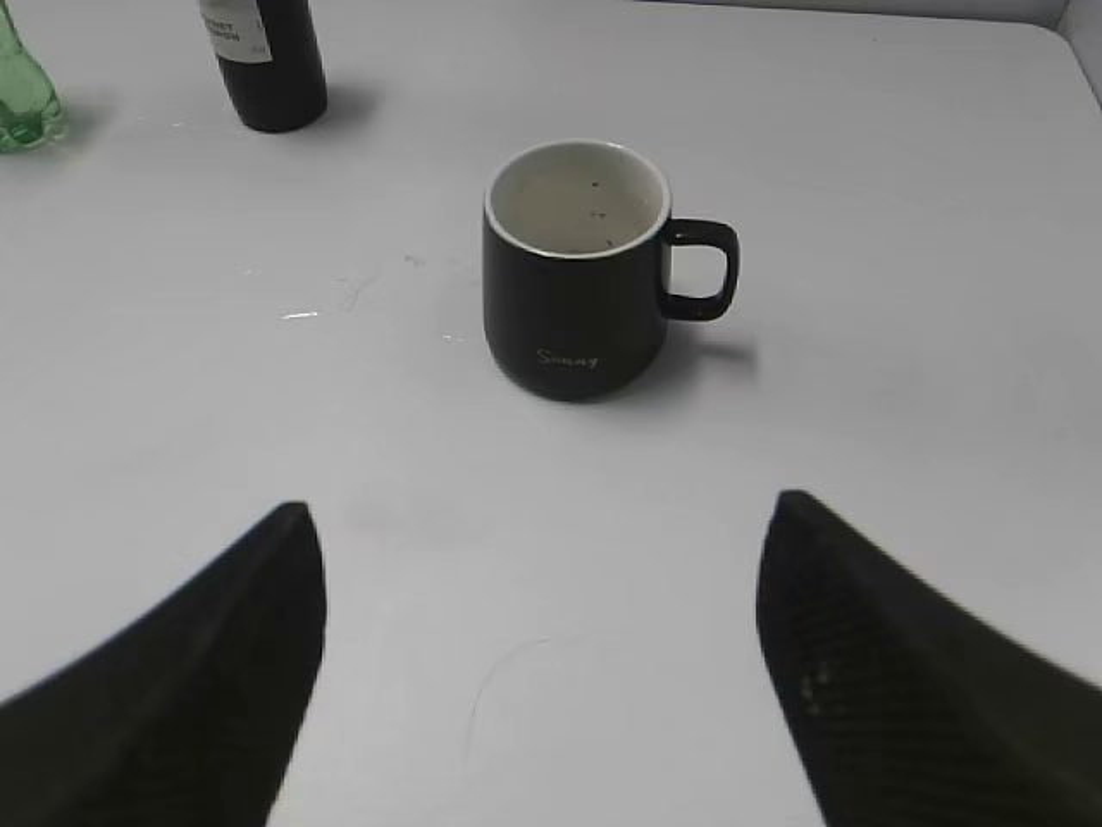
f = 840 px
Please report the distance between the lens and the mug handle at (x=682, y=231). No need to be exact. Answer: approximately 0.35 m
Estimate the distance between the camera and the black mug at (x=579, y=231). No need to be exact. Answer: approximately 0.42 m
Looking at the picture, what's the actual width of the black mug at (x=579, y=231)? No need to be exact. Answer: approximately 0.11 m
Compute the norm of the vector from the black mug at (x=579, y=231) to the mug handle at (x=682, y=231). No need to be exact. Answer: approximately 0.08 m
